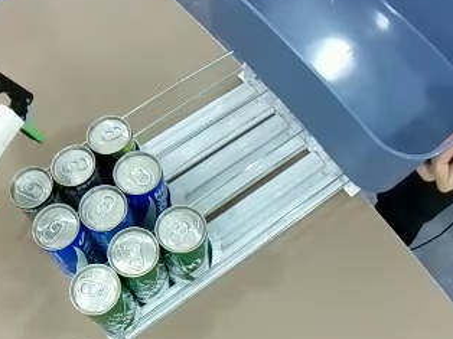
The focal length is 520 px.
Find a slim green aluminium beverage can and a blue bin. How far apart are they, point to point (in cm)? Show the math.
Slim green aluminium beverage can: pixel (181, 231), depth ≈ 51.7 cm
Blue bin: pixel (358, 32), depth ≈ 50.6 cm
Gap in the image plane ≈ 28.3 cm
Depth gap = 51.7 - 50.6 = 1.1 cm
Straight-line distance = √(gap in the image plane² + depth gap²) = √(28.3² + 1.1²) = 28.3 cm
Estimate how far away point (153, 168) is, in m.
0.543
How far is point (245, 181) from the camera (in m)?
0.680
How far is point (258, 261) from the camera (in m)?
0.647
